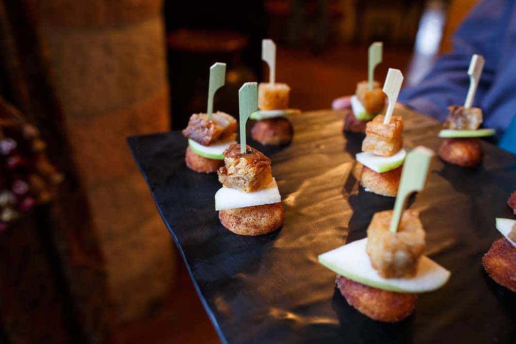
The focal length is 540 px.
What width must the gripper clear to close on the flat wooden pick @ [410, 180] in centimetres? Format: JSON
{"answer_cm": 0.9}

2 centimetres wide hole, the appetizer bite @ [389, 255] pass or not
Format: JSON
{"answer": false}

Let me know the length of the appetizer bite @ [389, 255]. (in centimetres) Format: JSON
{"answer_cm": 7.5}

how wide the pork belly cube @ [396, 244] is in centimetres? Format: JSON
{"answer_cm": 2.3}

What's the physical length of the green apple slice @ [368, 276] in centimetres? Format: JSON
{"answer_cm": 5.5}

